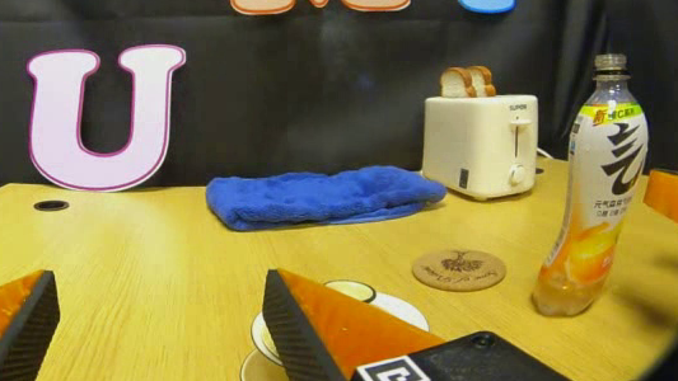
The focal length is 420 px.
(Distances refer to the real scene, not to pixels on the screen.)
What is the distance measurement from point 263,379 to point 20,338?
152 millimetres

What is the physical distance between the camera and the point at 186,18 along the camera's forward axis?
65.7 cm

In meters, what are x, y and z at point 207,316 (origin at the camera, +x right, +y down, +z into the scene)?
(-0.092, 0.117, 0.300)

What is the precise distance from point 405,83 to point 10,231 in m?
0.764

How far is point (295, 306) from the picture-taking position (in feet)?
0.418

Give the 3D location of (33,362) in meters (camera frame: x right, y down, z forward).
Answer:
(-0.080, 0.067, 0.089)

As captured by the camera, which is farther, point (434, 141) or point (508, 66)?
point (508, 66)

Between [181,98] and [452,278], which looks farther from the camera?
[181,98]

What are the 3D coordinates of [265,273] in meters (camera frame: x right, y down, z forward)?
(-0.067, 0.094, 0.396)

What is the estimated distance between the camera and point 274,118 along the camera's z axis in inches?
30.19

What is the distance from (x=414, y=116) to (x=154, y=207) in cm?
55.3

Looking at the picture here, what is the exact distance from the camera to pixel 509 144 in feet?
2.029

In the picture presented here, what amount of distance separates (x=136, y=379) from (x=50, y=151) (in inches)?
25.36

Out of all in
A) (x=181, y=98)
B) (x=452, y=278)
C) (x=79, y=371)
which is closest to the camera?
(x=79, y=371)

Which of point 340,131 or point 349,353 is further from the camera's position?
point 340,131

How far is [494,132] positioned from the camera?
2.019 ft

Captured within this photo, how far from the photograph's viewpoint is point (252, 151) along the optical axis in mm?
774

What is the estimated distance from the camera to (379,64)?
31.14 inches

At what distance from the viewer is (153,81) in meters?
0.674

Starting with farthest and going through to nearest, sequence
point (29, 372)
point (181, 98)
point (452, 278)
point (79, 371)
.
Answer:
point (181, 98)
point (452, 278)
point (79, 371)
point (29, 372)

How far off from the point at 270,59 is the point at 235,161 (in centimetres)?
23.5

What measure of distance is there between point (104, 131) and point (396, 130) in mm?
593

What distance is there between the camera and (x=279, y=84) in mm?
747
